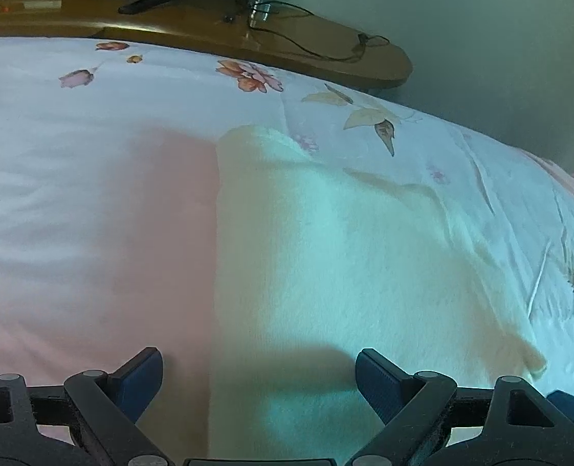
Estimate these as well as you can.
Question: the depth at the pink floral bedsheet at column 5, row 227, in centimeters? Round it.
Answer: Somewhere near 17 cm.

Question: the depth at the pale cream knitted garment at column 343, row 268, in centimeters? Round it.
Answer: Somewhere near 18 cm.

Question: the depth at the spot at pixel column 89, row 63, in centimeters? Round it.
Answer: Somewhere near 30 cm.

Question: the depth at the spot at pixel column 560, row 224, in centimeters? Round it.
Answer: Somewhere near 44 cm.

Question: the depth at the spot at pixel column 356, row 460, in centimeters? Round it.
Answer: Somewhere near 6 cm.

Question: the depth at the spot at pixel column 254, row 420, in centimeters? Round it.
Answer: Somewhere near 13 cm.

